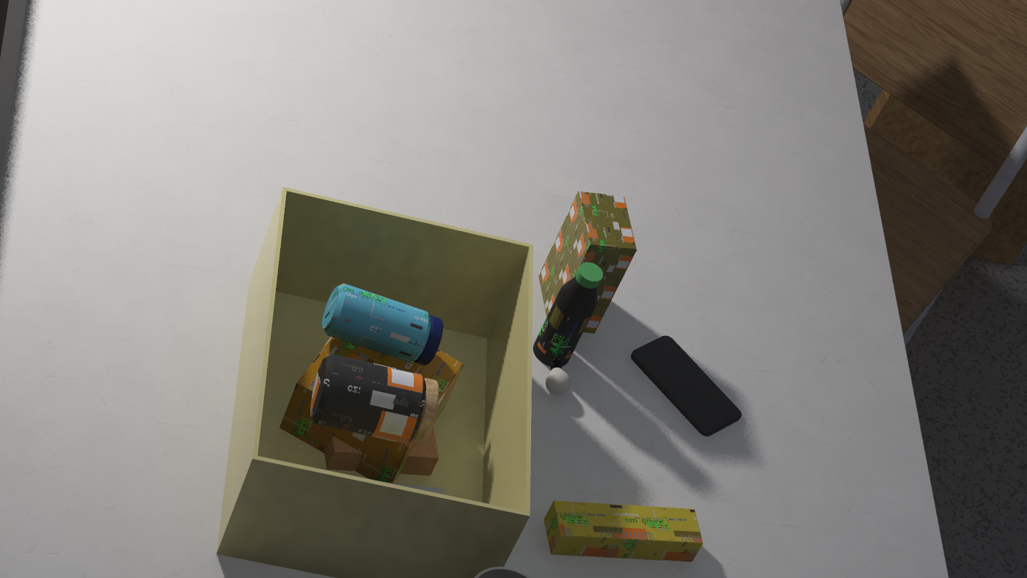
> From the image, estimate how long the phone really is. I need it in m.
0.14
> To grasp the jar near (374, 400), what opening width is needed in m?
0.08
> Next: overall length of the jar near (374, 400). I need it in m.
0.14
